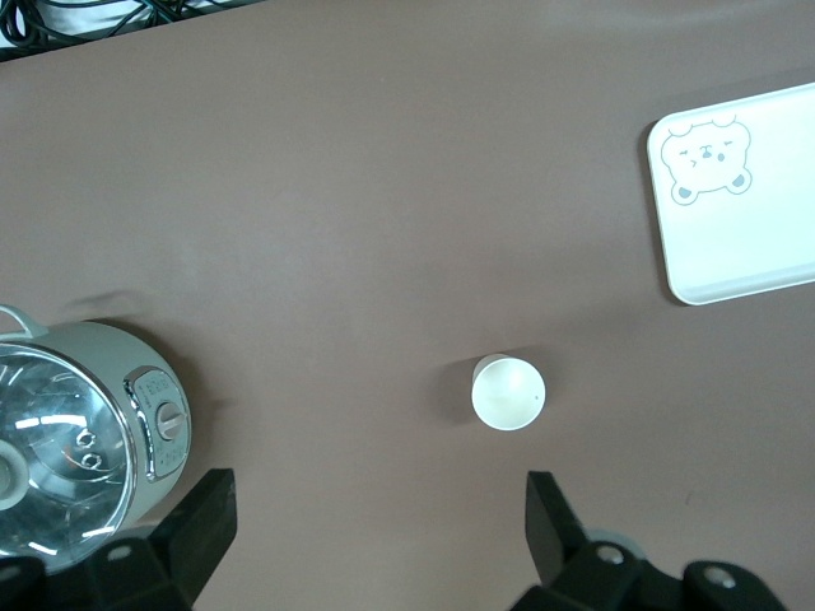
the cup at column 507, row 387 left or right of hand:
right
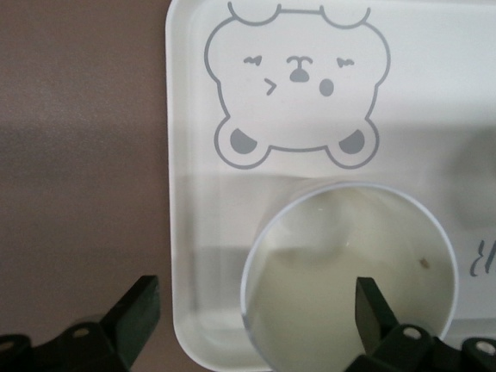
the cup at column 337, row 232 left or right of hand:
right
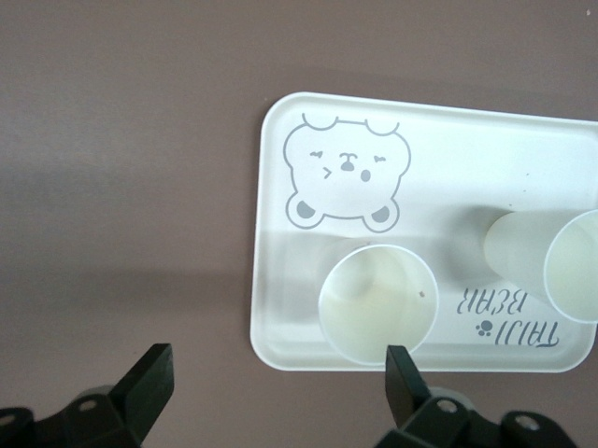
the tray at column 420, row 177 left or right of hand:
right
